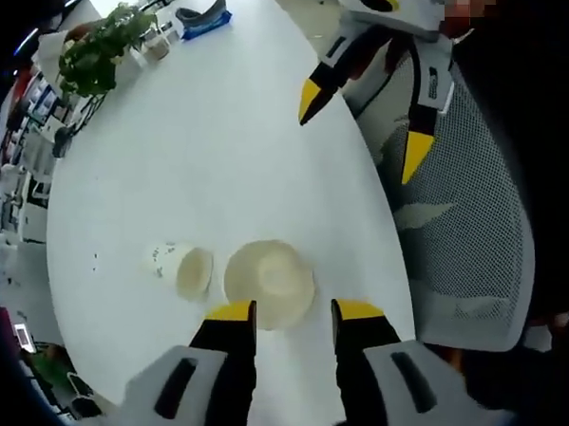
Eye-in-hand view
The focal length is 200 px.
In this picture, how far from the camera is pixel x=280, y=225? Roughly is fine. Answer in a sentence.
The estimated depth of pixel x=280, y=225 from the camera is 267 mm.
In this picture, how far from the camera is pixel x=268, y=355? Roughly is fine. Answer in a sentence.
The estimated depth of pixel x=268, y=355 from the camera is 231 mm.
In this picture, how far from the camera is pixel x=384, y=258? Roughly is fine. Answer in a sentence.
The estimated depth of pixel x=384, y=258 from the camera is 241 mm.
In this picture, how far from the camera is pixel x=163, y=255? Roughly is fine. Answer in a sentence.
The estimated depth of pixel x=163, y=255 from the camera is 220 mm.
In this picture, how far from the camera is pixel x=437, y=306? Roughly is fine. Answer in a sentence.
The estimated depth of pixel x=437, y=306 from the camera is 207 mm.
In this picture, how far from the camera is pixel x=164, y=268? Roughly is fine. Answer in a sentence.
The estimated depth of pixel x=164, y=268 from the camera is 211 mm.
